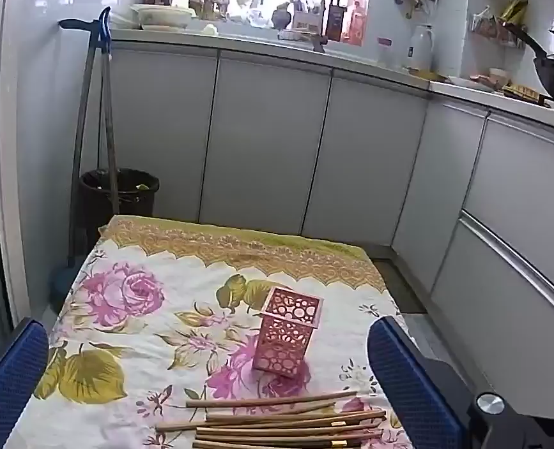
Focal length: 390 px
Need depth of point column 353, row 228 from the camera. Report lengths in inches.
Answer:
About 62 inches.
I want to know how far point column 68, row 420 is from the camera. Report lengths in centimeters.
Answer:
Looks like 36 centimeters.
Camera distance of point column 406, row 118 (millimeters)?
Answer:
Point column 406, row 118 sits about 1406 millimeters away.
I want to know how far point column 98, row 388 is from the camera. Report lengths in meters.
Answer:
0.42 meters.
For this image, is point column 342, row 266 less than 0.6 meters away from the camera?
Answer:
no
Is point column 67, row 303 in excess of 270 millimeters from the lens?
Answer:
yes
